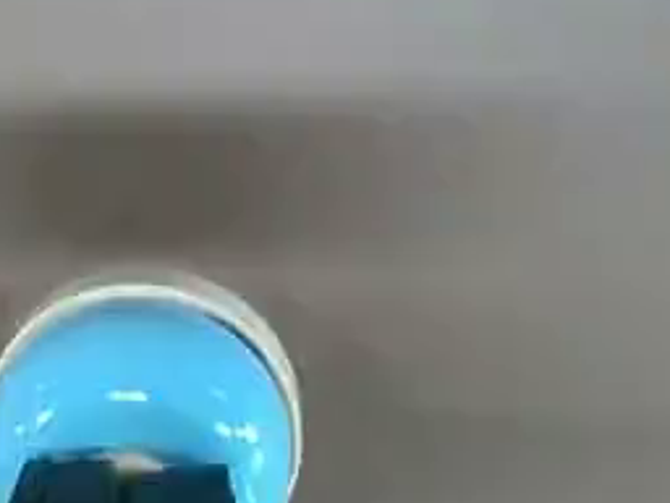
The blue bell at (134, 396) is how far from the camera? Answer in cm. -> 17.4 cm
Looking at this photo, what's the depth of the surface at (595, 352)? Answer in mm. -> 212 mm
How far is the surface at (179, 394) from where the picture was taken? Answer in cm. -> 17.6 cm
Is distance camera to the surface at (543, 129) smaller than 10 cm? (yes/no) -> No
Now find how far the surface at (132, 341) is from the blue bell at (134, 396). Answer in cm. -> 1.1 cm
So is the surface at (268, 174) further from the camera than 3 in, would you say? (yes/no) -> Yes
